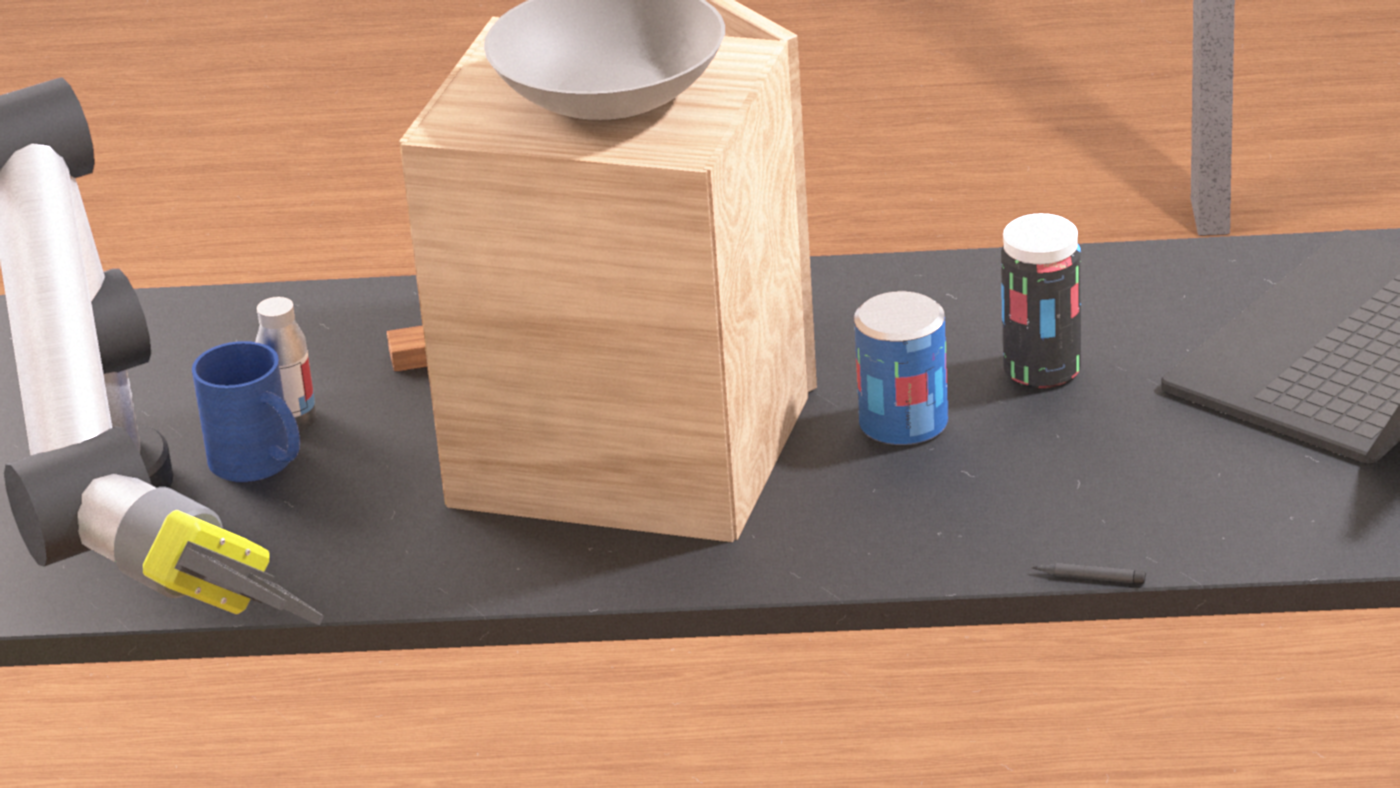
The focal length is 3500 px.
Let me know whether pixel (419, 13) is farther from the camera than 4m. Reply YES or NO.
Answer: YES
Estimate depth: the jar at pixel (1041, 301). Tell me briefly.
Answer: Depth: 2.91m.
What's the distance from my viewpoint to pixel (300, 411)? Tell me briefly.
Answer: 2.98m, roughly.
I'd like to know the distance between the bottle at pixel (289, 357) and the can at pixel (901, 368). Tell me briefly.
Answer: My estimate is 0.52m.
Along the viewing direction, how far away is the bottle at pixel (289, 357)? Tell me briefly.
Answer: I'd say 2.95m.
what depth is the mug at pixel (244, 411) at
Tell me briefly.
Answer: Looks like 2.89m.
